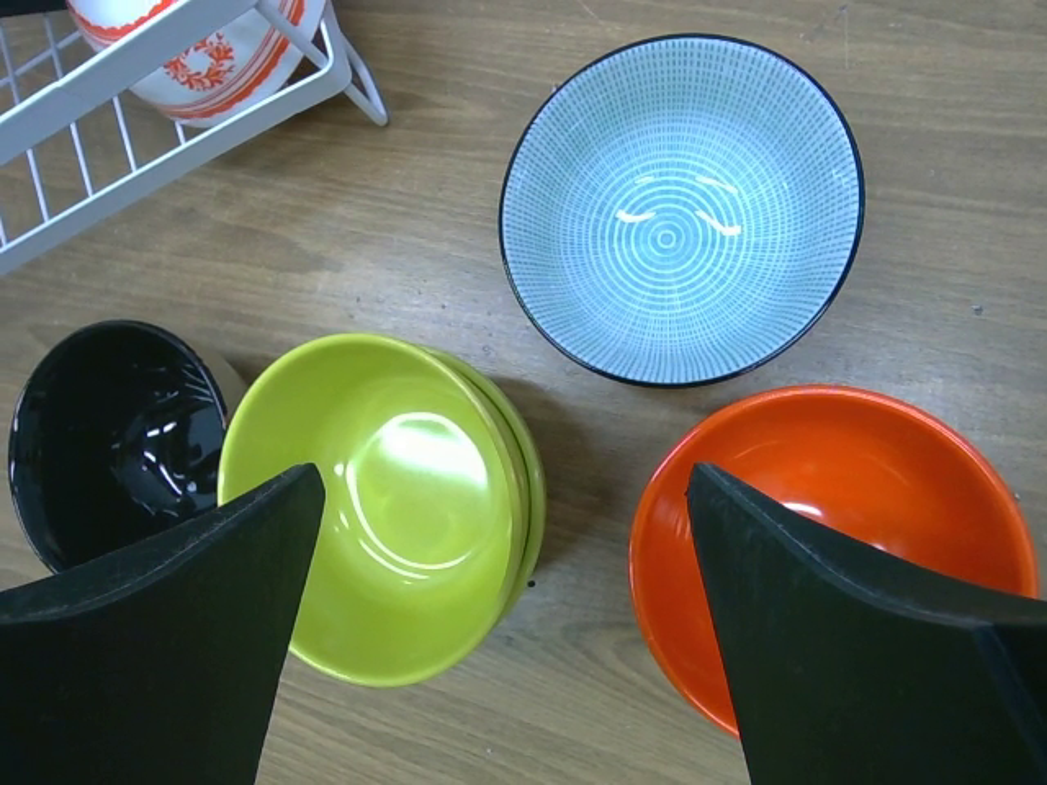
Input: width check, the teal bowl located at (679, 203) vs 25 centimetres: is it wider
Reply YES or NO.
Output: NO.
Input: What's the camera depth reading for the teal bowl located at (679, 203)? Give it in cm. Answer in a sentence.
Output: The teal bowl located at (679, 203) has a depth from the camera of 24.3 centimetres.
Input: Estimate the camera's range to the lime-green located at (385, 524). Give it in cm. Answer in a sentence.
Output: The lime-green located at (385, 524) sits 25.0 centimetres from the camera.
